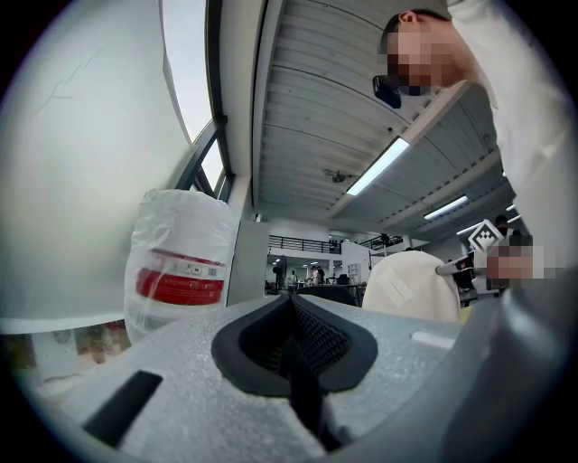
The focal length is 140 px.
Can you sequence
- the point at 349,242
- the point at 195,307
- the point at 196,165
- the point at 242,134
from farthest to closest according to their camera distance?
the point at 349,242
the point at 242,134
the point at 196,165
the point at 195,307

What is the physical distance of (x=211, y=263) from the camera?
0.931 ft

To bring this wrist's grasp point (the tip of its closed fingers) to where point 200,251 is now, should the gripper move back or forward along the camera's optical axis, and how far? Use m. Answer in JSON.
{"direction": "forward", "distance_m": 0.150}

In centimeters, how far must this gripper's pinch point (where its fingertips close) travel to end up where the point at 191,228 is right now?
25.8

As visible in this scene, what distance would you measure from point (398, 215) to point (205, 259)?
4.45m

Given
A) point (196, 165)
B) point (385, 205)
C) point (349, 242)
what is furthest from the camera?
point (349, 242)

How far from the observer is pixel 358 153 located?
1782mm

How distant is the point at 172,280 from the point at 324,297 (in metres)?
0.68

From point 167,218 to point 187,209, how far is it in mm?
45

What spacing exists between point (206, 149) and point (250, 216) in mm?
2175

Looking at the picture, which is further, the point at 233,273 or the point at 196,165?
the point at 233,273

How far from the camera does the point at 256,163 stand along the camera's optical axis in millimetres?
1908

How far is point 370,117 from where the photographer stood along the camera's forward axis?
123.6 cm

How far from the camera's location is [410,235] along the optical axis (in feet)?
12.55

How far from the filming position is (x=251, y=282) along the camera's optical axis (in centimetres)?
154.6

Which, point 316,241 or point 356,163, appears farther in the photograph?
point 316,241

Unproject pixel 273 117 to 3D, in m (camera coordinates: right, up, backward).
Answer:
(-0.195, 1.382, -1.409)

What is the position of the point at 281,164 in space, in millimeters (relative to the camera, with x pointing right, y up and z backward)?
(-129, 1088, -2171)

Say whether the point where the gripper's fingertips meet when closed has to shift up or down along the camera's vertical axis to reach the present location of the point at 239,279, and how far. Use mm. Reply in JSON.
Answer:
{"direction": "down", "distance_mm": 563}

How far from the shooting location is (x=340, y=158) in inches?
76.21

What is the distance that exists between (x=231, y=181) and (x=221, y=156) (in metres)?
0.43

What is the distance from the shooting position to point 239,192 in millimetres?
1917

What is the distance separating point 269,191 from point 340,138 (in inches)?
69.25

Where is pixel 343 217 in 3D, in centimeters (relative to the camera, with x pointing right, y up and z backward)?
(152.3, 31.3, -364.8)

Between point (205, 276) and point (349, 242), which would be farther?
point (349, 242)

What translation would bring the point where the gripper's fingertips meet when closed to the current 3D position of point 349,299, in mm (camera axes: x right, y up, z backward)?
(319, -329, -539)

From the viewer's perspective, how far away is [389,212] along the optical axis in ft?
10.78
